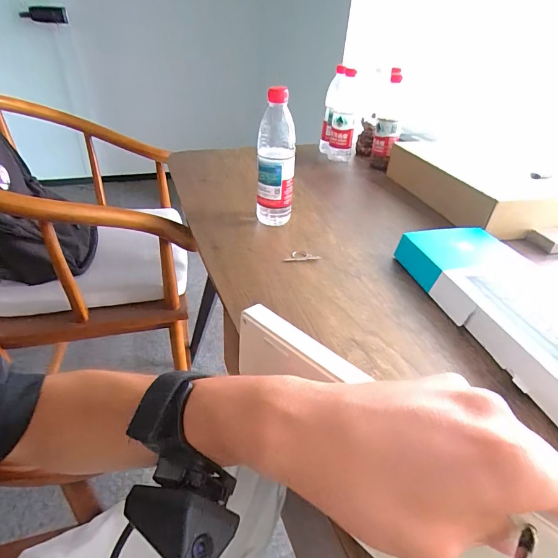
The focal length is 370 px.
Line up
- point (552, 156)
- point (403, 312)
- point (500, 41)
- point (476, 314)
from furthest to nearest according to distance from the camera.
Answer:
point (552, 156) → point (500, 41) → point (403, 312) → point (476, 314)

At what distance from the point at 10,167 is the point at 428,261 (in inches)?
40.74

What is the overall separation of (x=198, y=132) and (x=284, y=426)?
98.4 cm

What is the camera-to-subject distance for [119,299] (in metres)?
0.900

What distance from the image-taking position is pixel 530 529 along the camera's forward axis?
0.530ft

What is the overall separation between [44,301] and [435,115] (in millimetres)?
1324

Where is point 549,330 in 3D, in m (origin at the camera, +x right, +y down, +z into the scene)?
(0.318, 0.060, 0.430)

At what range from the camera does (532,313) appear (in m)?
0.457

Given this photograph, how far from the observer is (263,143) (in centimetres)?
65.5

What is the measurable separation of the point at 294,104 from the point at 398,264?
1.723 ft

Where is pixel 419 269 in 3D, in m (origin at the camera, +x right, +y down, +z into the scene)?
(0.214, -0.015, 0.554)

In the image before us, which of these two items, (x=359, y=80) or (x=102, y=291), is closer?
(x=102, y=291)

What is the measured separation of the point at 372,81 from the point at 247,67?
0.643 m

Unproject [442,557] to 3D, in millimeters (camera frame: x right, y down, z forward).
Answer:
(61, 103, 135)

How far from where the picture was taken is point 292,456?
150 mm

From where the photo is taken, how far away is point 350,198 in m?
0.883

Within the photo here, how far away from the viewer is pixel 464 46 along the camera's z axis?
3.637ft

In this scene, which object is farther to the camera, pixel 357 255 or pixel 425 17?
pixel 425 17

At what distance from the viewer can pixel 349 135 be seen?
40.03 inches

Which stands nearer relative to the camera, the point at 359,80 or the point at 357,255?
the point at 357,255

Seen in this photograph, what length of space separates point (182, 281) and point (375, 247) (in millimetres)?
530

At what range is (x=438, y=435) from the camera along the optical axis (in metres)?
0.141

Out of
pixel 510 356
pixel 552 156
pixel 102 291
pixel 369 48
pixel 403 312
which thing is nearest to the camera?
pixel 510 356
